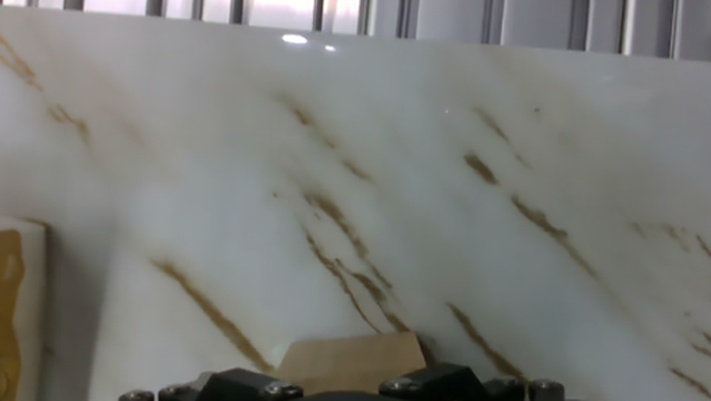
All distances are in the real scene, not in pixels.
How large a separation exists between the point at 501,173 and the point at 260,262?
0.119 m

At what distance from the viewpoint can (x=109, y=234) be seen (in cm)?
29.5

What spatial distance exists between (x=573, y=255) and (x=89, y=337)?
8.97 inches

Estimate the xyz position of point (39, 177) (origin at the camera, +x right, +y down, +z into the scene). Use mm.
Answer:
(-148, -11, 296)

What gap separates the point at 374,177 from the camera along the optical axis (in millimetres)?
292

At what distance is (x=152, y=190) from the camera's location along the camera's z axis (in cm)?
29.4

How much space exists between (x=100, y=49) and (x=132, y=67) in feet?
0.057

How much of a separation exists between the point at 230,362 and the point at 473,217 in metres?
0.132

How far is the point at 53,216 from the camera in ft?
0.969

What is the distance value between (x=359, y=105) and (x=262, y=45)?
54 millimetres

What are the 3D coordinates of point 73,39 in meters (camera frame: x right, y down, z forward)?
(-0.133, -0.076, 0.296)

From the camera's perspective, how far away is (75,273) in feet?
0.968

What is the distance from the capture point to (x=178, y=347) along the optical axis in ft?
0.964

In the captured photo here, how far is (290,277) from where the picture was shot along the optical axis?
0.961 ft

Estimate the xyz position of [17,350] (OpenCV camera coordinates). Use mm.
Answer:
(-146, 65, 273)

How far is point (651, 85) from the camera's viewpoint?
0.290 meters

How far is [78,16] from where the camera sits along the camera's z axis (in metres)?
0.296

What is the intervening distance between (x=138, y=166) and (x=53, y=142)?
4.2cm
